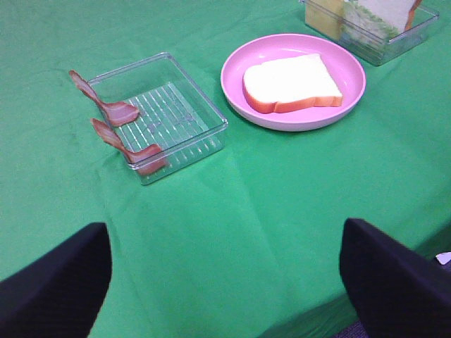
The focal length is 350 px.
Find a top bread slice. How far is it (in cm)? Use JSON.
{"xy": [287, 84], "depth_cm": 50.5}
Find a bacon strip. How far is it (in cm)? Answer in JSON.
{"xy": [121, 113], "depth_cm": 51.8}
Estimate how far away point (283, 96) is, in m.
0.492
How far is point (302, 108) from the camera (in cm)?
49.9
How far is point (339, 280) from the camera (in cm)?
35.2
